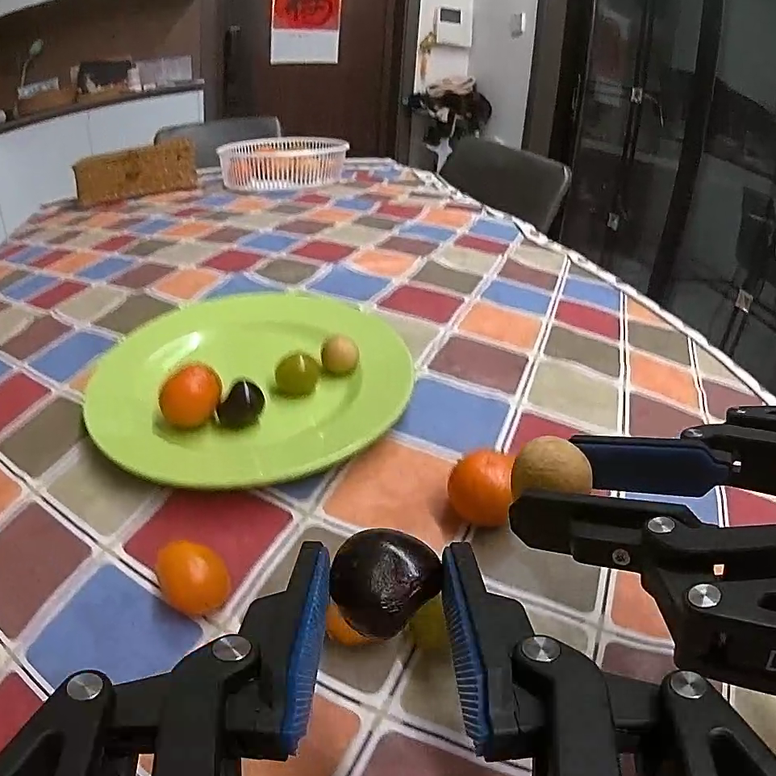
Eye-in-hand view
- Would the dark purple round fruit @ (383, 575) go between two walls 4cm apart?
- yes
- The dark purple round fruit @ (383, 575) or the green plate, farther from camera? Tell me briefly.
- That's the green plate.
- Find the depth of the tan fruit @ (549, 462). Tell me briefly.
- 15.2cm.
